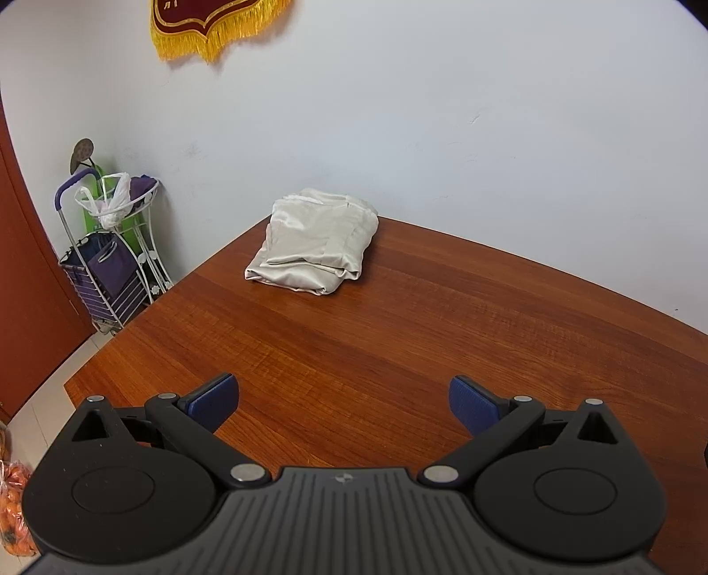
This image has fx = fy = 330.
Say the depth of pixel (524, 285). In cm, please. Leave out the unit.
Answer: 52.5
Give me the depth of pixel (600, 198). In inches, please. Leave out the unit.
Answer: 16.7
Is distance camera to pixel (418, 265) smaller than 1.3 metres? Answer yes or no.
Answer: Yes
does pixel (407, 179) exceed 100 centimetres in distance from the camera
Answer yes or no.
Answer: No
